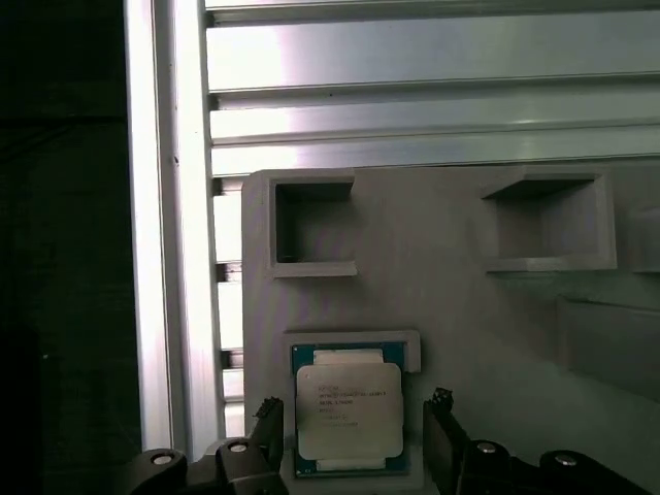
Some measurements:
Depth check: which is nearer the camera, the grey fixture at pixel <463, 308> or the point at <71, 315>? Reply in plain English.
Measured from the camera, the closer of the grey fixture at pixel <463, 308> and the point at <71, 315> is the grey fixture at pixel <463, 308>.
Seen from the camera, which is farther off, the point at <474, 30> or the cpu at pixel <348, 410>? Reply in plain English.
Of the point at <474, 30> and the cpu at pixel <348, 410>, the more distant from the viewpoint is the point at <474, 30>.
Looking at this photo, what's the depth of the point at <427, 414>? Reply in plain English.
The point at <427, 414> lies at roughly 14.3 centimetres from the camera.
